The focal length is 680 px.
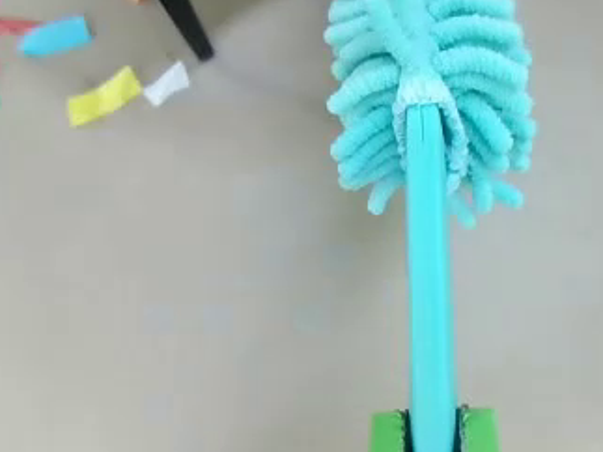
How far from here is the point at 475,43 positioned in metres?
0.190

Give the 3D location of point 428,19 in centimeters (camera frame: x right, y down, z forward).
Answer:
(3.6, -6.0, 18.9)

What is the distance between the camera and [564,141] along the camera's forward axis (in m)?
0.411

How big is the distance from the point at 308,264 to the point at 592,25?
9.84 inches

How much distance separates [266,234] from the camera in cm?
41.5

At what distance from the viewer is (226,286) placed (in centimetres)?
41.3

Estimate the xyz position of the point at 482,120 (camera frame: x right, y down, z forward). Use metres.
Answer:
(0.052, -0.031, 0.191)

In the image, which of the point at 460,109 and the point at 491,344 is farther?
the point at 491,344

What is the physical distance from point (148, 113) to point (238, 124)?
6.0 centimetres

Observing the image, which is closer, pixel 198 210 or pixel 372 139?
pixel 372 139

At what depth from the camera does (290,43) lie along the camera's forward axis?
16.82 inches

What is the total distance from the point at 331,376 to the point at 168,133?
182 mm

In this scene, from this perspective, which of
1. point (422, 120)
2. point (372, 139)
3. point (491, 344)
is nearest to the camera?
point (422, 120)

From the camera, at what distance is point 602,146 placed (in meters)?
0.409

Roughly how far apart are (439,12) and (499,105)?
0.033 metres

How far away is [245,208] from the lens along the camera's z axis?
0.417 metres

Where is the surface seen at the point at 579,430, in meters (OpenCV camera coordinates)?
(0.174, 0.130, 0.390)

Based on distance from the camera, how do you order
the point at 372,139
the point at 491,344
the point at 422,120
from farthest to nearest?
the point at 491,344 > the point at 372,139 > the point at 422,120

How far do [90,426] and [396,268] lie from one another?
0.219 meters

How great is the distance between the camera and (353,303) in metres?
0.407

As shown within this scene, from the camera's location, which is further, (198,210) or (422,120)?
(198,210)

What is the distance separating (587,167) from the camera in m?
0.408

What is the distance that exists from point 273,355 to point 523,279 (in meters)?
0.161
